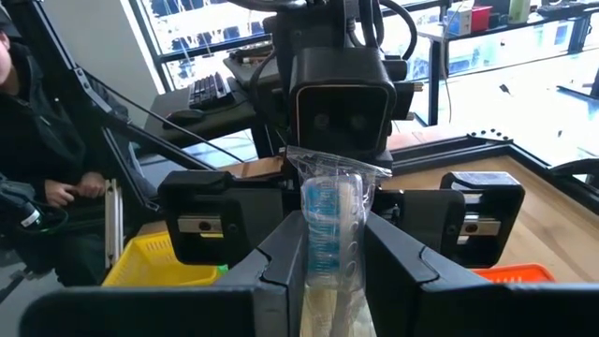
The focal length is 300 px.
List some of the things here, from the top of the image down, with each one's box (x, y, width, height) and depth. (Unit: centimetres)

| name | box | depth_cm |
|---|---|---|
| red box | [471, 7, 21, 26] | 187.5 |
| black keyboard | [189, 72, 46, 38] | 102.5 |
| black computer mouse | [163, 110, 43, 19] | 86.4 |

